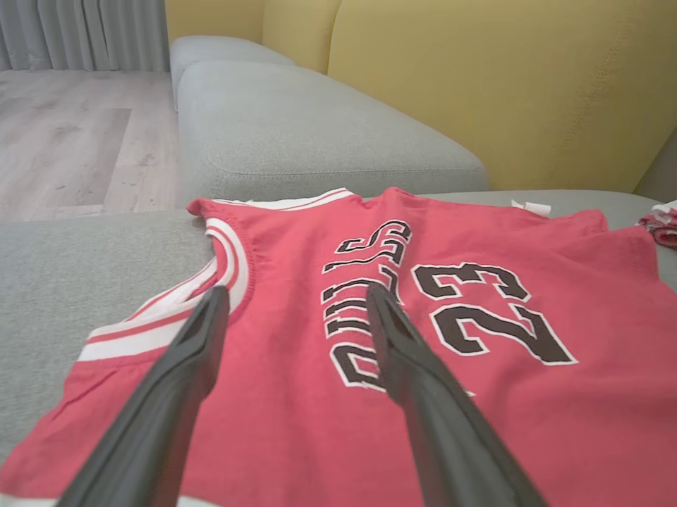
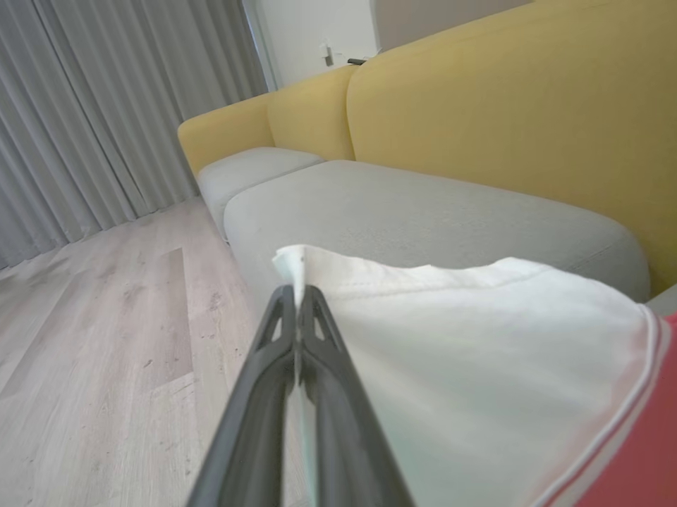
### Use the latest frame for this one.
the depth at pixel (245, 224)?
Looks like 994 millimetres.

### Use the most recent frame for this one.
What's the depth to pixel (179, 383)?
I'd say 932 millimetres.

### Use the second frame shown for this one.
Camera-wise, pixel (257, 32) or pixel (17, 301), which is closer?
The closer one is pixel (17, 301).

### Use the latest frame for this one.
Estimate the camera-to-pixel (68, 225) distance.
The depth is 2771 millimetres.

